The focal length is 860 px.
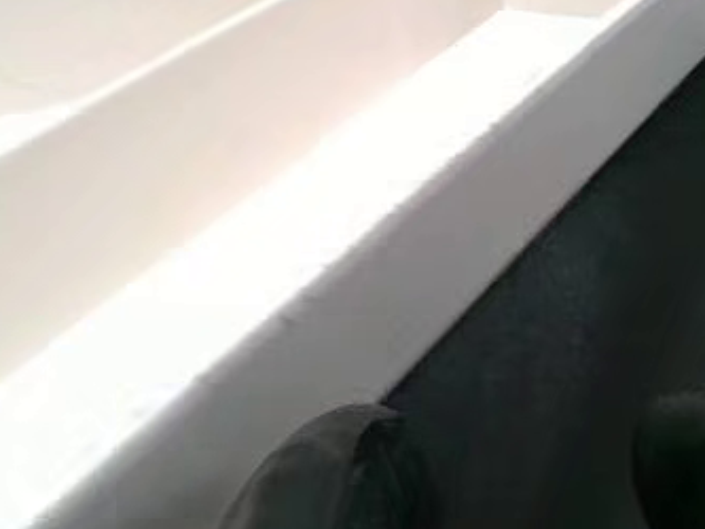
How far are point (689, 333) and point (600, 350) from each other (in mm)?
17

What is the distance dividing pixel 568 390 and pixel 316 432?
62mm

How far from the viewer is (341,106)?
7.46 inches

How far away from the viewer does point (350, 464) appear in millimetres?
77

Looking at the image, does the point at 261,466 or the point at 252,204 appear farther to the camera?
the point at 252,204

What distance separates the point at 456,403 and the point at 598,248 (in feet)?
0.165

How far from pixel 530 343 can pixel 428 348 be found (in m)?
0.018

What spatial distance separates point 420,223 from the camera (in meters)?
0.119

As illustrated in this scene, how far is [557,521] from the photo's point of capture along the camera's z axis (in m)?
0.112

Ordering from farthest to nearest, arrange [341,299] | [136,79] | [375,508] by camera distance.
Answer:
[136,79] → [341,299] → [375,508]

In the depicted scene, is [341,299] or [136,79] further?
[136,79]

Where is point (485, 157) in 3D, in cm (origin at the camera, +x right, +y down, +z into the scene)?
(2.0, -1.6, 13.0)

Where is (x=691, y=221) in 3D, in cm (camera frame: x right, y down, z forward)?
(7.0, -0.9, 17.1)

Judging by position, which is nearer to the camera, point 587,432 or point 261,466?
point 261,466

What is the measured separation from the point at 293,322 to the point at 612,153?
112mm

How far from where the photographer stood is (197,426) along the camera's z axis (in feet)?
0.288

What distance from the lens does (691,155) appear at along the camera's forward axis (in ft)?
0.627

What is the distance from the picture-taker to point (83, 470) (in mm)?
80

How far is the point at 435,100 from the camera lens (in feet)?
0.648

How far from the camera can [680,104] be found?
0.204 meters

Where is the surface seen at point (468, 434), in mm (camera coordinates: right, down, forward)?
(17, 26, 126)

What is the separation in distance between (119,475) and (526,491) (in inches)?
2.35

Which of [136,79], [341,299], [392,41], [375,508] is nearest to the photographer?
[375,508]
